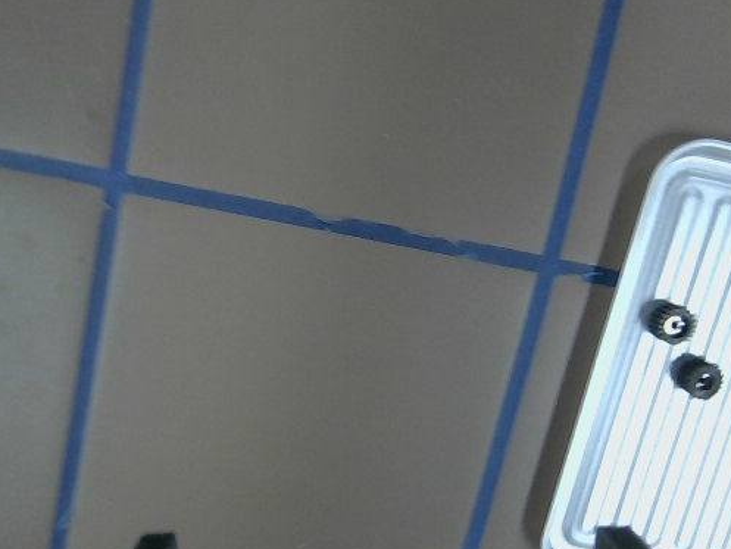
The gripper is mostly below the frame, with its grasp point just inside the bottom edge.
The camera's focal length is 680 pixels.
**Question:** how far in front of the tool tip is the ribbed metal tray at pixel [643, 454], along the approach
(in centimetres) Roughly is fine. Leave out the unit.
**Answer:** 23

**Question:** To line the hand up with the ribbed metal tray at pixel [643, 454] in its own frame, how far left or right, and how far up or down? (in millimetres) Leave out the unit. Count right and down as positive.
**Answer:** 167, 57

